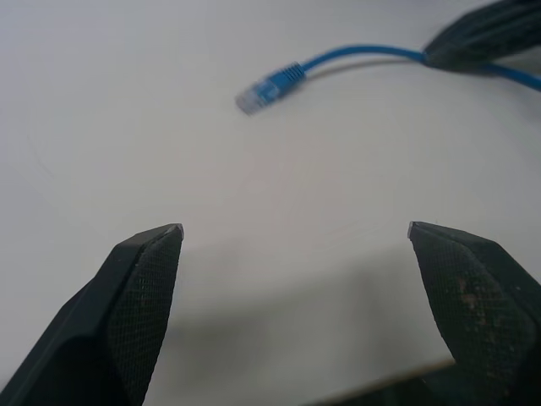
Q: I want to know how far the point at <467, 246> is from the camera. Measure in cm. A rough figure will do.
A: Around 7 cm.
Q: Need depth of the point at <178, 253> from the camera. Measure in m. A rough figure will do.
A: I'd estimate 0.10 m.
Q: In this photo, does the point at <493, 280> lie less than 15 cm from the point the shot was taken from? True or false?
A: true
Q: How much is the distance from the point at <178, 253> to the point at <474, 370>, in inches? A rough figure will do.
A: Estimated: 3 in.
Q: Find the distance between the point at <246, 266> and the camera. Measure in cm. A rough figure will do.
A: I'd estimate 13 cm.
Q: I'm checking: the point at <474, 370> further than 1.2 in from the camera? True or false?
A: true
